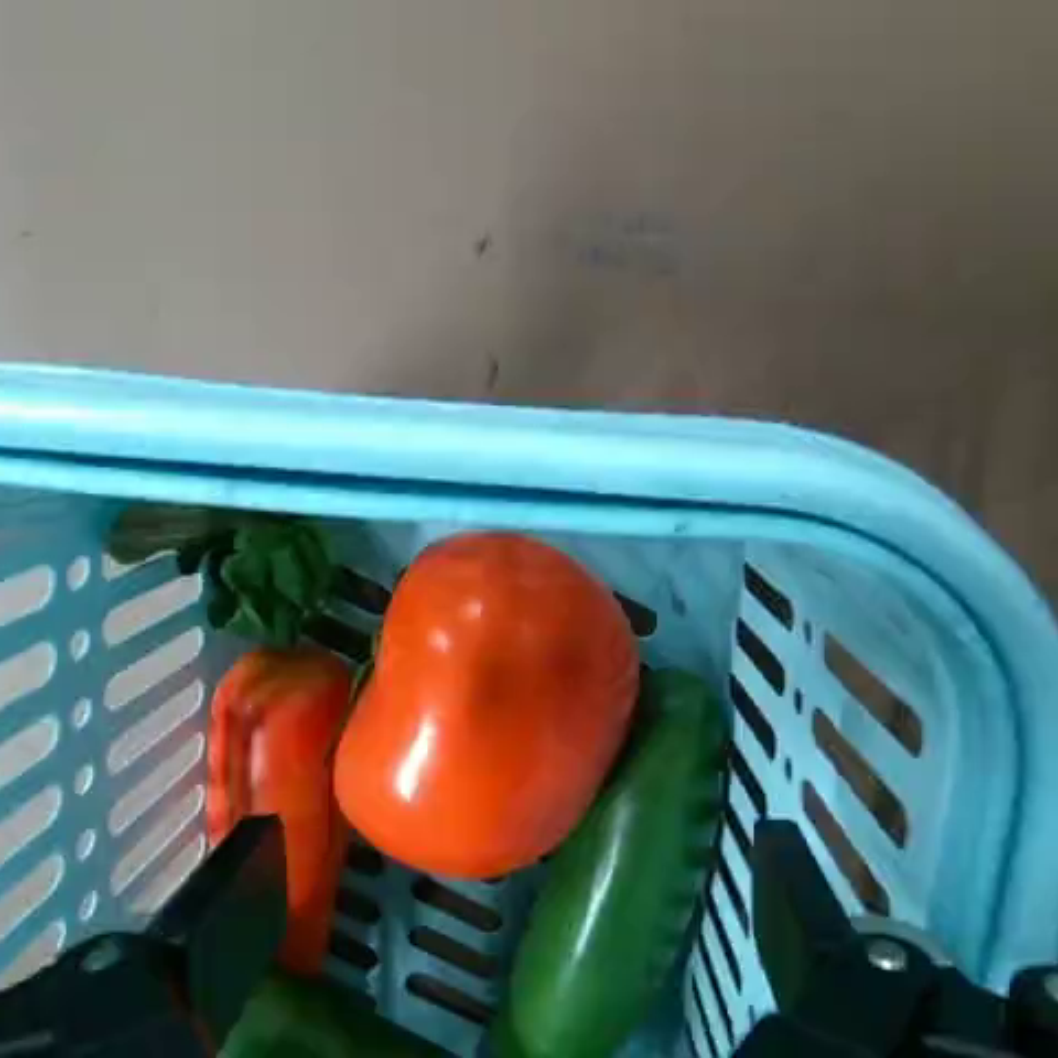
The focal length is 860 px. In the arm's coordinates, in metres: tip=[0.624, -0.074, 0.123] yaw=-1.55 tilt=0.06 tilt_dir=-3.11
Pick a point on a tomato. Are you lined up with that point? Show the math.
Tomato: at (492, 715)
Where the gripper would land: (534, 738)
Gap right in the image ≈ -0.010 m
Gap up in the image ≈ 0.006 m
Image right, in the arm's axes = (cos(yaw), sin(yaw)) = (cos(-1.55), sin(-1.55)) = (0.021, -1.000)
Image up, in the arm's axes = (-sin(yaw), cos(yaw)) = (1.000, 0.021)
Move = gap right × image right + gap up × image up = -0.010 × (0.021, -1.000) + 0.006 × (1.000, 0.021) = (0.006, 0.010) m
Target = tip + move = (0.624, -0.074) + (0.006, 0.010) = (0.630, -0.064) m
Length of the move = √(0.006² + 0.010²) = 0.012 m
Lined up (within 0.02 m)? 0.012 < 0.02, so yes
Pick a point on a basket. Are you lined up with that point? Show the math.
Basket: at (893, 671)
Where the gripper would land: (534, 738)
Gap right in the image ≈ 0.064 m
Gap up in the image ≈ 0.032 m
Image right, in the arm's axes = (cos(yaw), sin(yaw)) = (cos(-1.55), sin(-1.55)) = (0.021, -1.000)
Image up, in the arm's axes = (-sin(yaw), cos(yaw)) = (1.000, 0.021)
Move = gap right × image right + gap up × image up = 0.064 × (0.021, -1.000) + 0.032 × (1.000, 0.021) = (0.033, -0.063) m
Target = tip + move = (0.624, -0.074) + (0.033, -0.063) = (0.657, -0.137) m
Length of the move = √(0.033² + (-0.063)²) = 0.071 m
Lined up (within 0.02 m)? 0.071 ≥ 0.02, so no
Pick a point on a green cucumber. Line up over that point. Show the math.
Green cucumber: at (616, 909)
Where the gripper would land: (534, 738)
Gap right in the image ≈ 0.020 m
Gap up in the image ≈ -0.064 m
Image right, in the arm's axes = (cos(yaw), sin(yaw)) = (cos(-1.55), sin(-1.55)) = (0.021, -1.000)
Image up, in the arm's axes = (-sin(yaw), cos(yaw)) = (1.000, 0.021)
Move = gap right × image right + gap up × image up = 0.020 × (0.021, -1.000) + (-0.064) × (1.000, 0.021) = (-0.064, -0.021) m
Target = tip + move = (0.624, -0.074) + (-0.064, -0.021) = (0.560, -0.095) m
Length of the move = √((-0.064)² + (-0.021)²) = 0.067 m
Lined up to begin with (within 0.02 m)? 0.067 ≥ 0.02, so no
